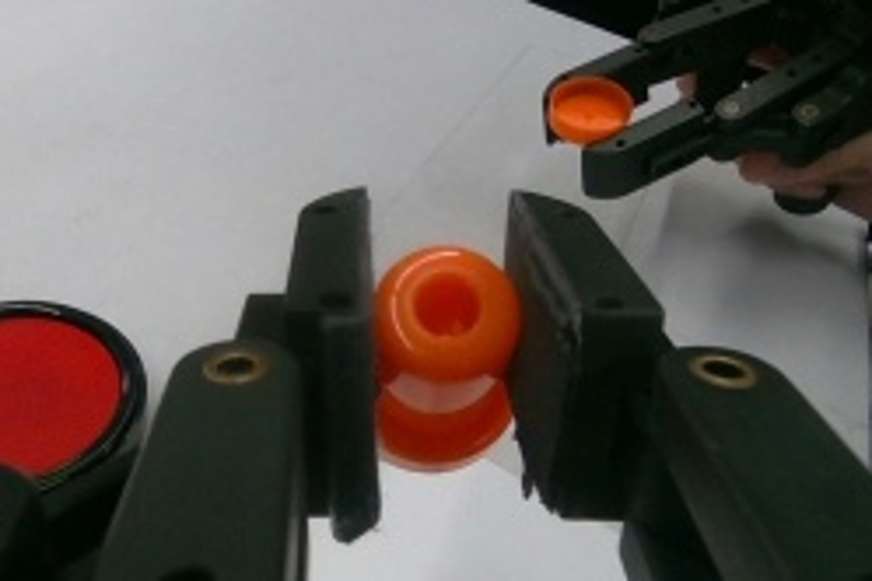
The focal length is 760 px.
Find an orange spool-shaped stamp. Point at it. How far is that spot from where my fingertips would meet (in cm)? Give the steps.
Where the fingertips would meet: at (418, 296), depth ~ 10.8 cm
Orange spool-shaped stamp: at (443, 295), depth ~ 10.0 cm
Ahead = object depth - fingertip depth = 10.0 - 10.8 = -0.8 cm
Right of the fingertips ~ 0.3 cm
Down from the fingertips ~ 0.0 cm
Total distance = sqrt(ahead**2 + right**2 + down**2) = sqrt((-0.8)**2 + 0.3**2 + 0.0**2) = 0.9 cm
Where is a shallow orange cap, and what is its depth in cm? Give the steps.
Pixel: (590, 113)
Edges: (548, 112), (632, 112)
Size in the image = 632 - 548 = 84 px
Real size ~ 2.7 cm
Distance = focal length * real size / size in the image = 760 * 2.7 / 84 = 24.4 cm
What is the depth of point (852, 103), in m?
0.230
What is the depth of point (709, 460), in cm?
6.3
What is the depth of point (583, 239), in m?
0.094
